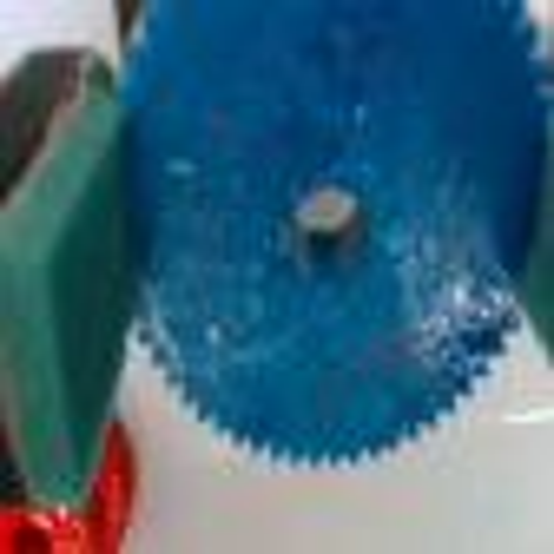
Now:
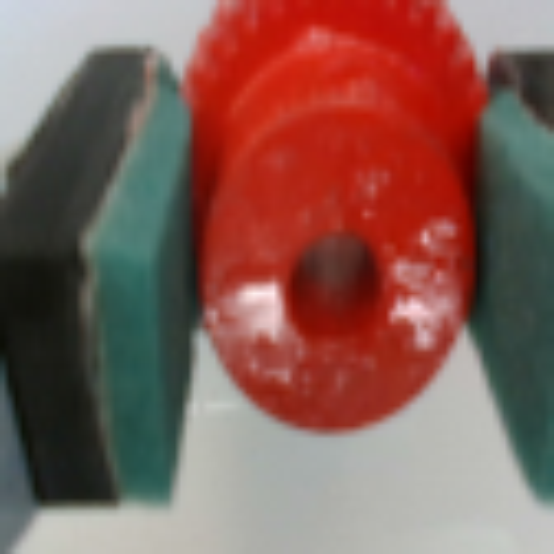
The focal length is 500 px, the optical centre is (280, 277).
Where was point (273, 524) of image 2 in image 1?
[259, 478]
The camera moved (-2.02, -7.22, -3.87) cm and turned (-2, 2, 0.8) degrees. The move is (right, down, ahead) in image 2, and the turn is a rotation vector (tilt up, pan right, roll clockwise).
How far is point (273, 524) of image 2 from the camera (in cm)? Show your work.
Same point in image 1: (259, 478)
Lens distortion: too large to triangulate
Estimated depth ~ 39.4 cm
